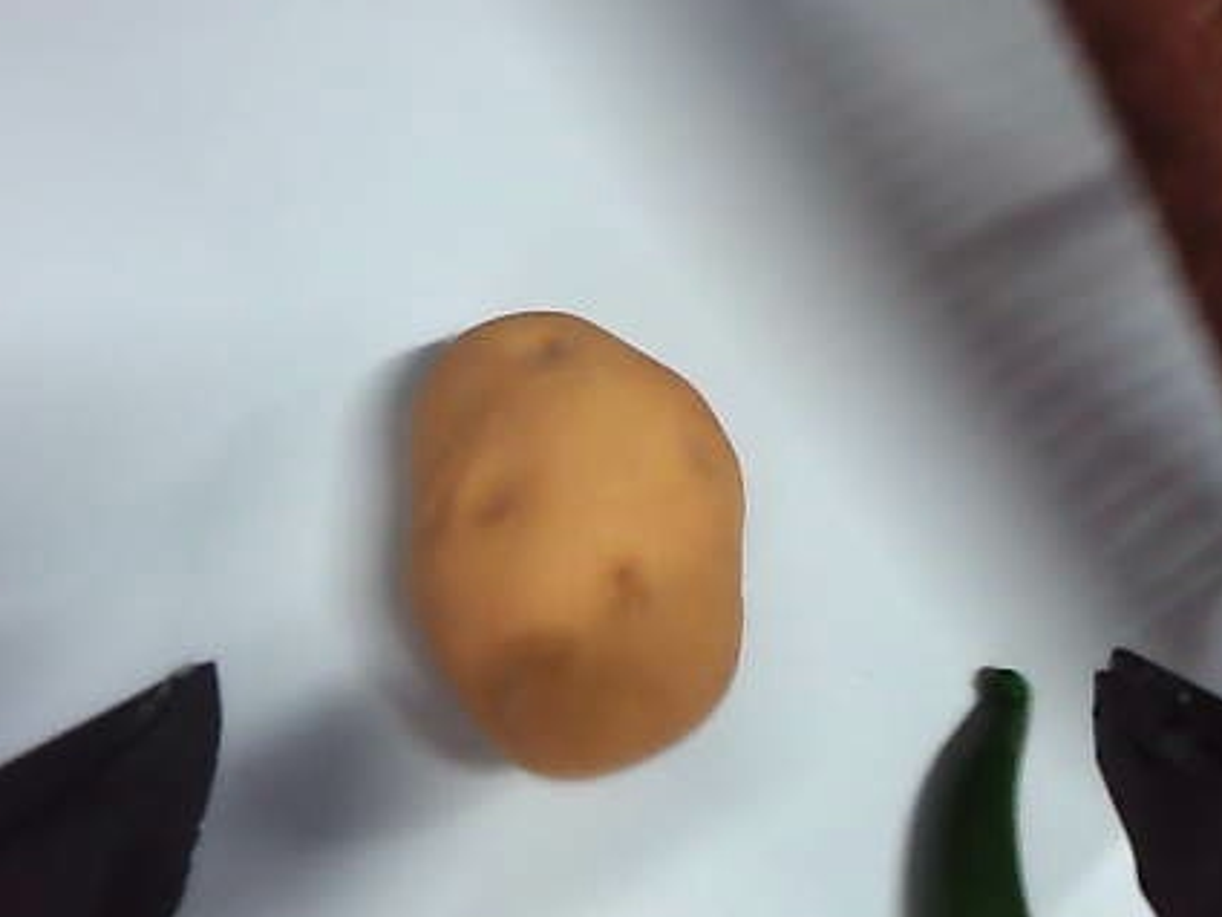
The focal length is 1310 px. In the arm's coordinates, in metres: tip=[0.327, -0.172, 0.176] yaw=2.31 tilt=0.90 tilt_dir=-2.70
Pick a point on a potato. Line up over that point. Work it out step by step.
Potato: pixel (574, 549)
Where the gripper would land: (402, 910)
Offset right in the image: about 0.013 m
Offset up in the image: about 0.050 m
Image right, in the arm's axes = (cos(yaw), sin(yaw)) = (cos(2.31), sin(2.31)) = (-0.674, 0.739)
Image up, in the arm's axes = (-sin(yaw), cos(yaw)) = (-0.739, -0.674)
Move = offset right * image right + offset up * image up = 0.013 * (-0.674, 0.739) + 0.050 * (-0.739, -0.674) = (-0.046, -0.024) m
Goal = tip + move = (0.327, -0.172) + (-0.046, -0.024) = (0.281, -0.196) m
Length of the move = sqrt((-0.046)^2 + (-0.024)^2) = 0.052 m
Lined up already (within 0.02 m)? 0.052 >= 0.02, so no
